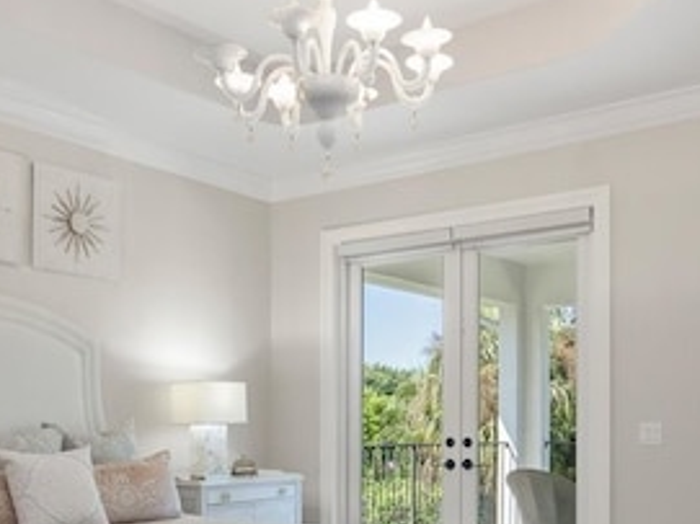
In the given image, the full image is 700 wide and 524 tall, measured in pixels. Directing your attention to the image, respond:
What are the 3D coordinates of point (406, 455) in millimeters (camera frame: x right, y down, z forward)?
(343, 1172, 5436)

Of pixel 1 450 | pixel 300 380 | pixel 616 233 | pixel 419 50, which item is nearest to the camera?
pixel 419 50

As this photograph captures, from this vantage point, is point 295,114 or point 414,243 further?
point 414,243

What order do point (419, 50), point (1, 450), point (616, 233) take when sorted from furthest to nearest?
point (616, 233), point (1, 450), point (419, 50)

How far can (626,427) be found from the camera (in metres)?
4.55

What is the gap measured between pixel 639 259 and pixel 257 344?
247cm

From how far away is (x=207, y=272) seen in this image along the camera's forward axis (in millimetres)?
5643

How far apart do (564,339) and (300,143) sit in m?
1.86

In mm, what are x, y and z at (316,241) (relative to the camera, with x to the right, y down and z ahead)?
(-214, -113, 5931)

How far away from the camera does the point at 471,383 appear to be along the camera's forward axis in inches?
204

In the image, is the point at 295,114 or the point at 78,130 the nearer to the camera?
the point at 295,114

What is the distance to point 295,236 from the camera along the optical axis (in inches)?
238

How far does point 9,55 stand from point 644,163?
9.95 ft

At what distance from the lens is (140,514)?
12.8 feet

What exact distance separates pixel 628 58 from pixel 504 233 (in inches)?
49.0

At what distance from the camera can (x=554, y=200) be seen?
4.97m

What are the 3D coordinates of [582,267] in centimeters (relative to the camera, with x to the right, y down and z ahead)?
(121, 4, 486)

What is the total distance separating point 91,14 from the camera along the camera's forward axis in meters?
4.19

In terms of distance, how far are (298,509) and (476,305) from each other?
1.59m

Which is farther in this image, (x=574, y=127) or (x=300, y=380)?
(x=300, y=380)

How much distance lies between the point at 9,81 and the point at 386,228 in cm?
222

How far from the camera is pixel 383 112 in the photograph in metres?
4.89

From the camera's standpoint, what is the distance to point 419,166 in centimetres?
551
